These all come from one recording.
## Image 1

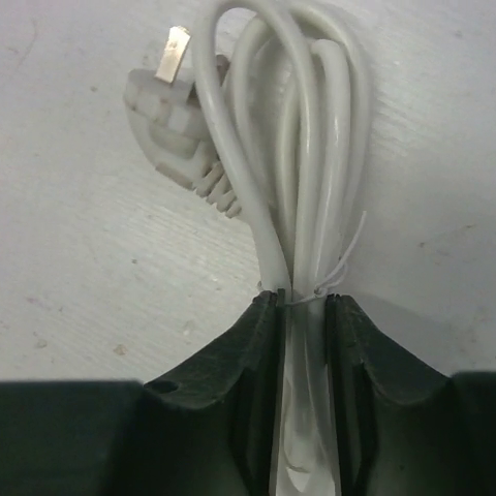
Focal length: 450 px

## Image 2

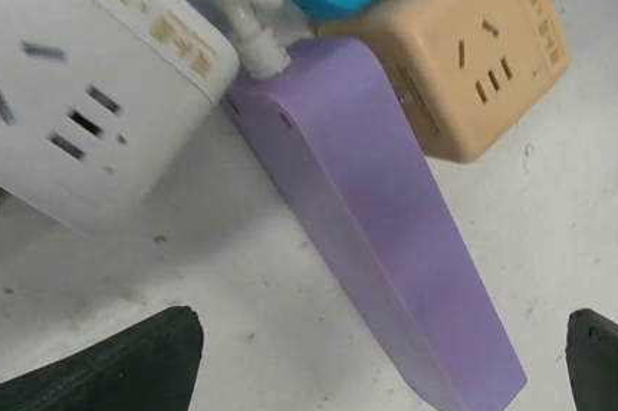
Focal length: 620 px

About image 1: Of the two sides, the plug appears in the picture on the left.
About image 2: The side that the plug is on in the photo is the right.
